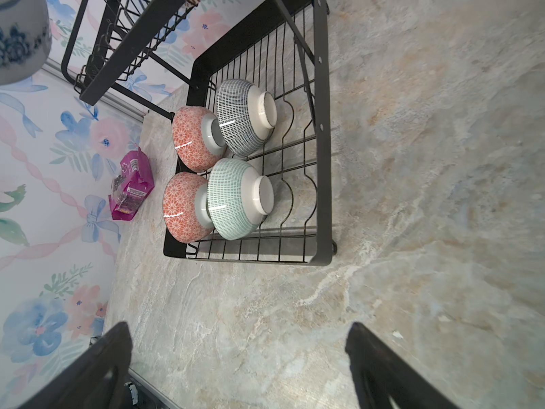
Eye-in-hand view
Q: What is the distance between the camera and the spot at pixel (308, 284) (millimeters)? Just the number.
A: 315
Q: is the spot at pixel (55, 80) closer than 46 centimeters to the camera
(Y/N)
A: N
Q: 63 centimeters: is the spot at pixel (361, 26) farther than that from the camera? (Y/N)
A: N
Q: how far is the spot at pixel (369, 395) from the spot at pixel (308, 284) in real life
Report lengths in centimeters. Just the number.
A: 23
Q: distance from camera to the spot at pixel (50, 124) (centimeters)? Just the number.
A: 59
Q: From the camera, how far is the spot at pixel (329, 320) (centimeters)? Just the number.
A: 29
